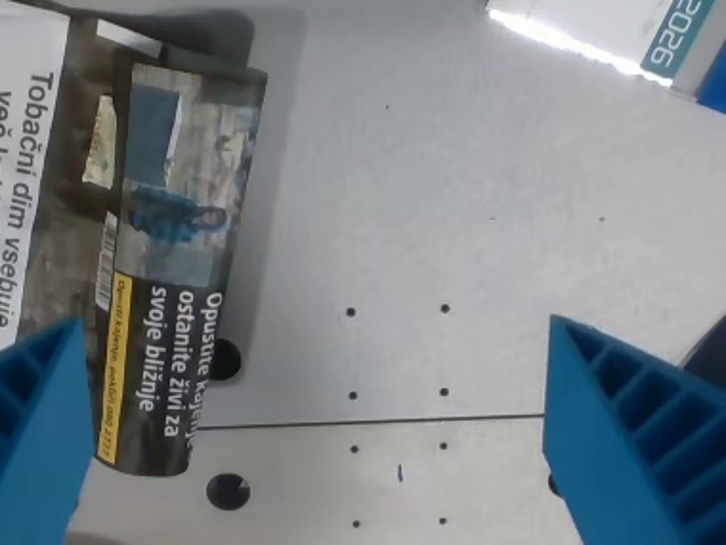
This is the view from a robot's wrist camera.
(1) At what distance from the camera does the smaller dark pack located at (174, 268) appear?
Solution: It's about 39.2 cm away.
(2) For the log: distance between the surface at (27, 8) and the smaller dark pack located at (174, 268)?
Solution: Looks like 10.1 cm.
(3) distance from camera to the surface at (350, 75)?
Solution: 40.8 cm.
